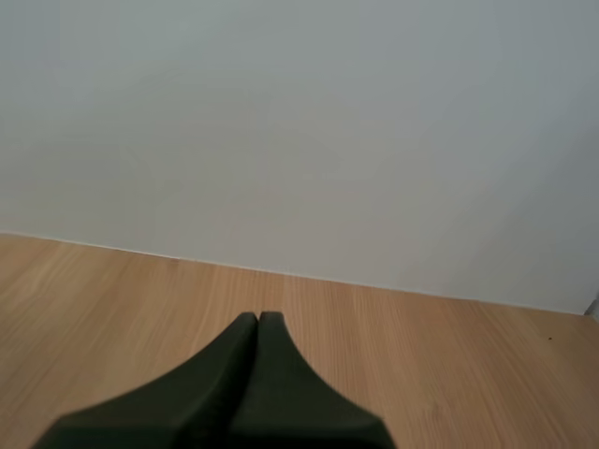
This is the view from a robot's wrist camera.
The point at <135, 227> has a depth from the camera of 0.415 m.
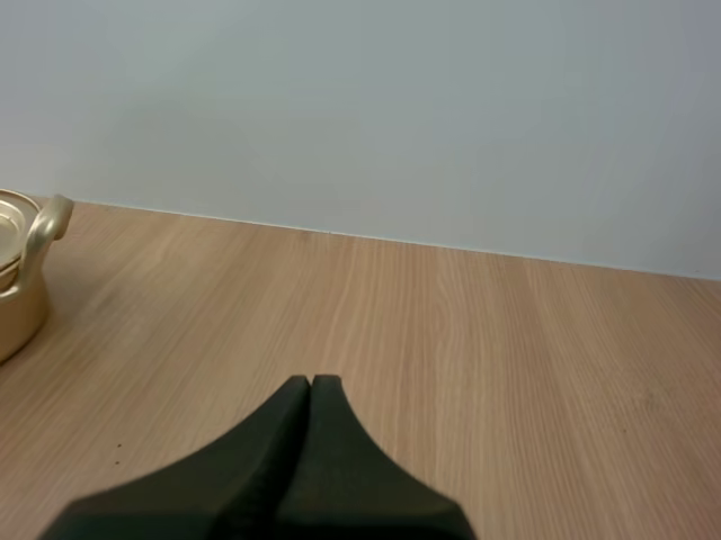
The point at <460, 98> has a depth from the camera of 0.349 m.
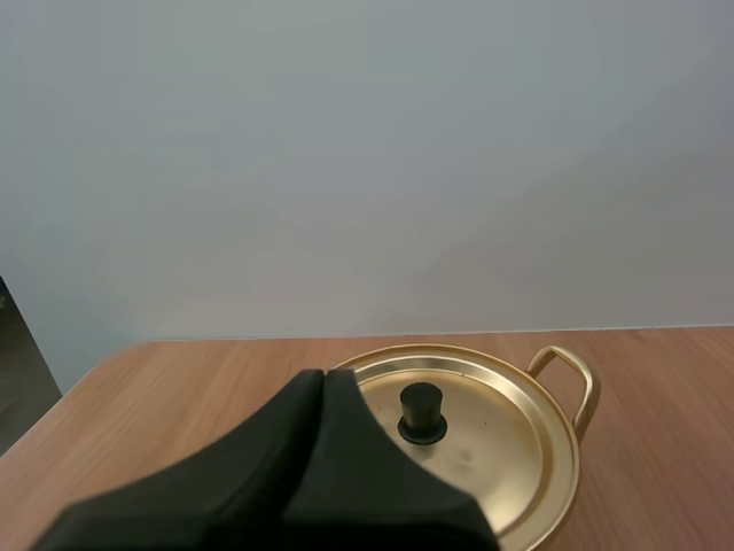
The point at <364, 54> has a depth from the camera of 0.351 m.
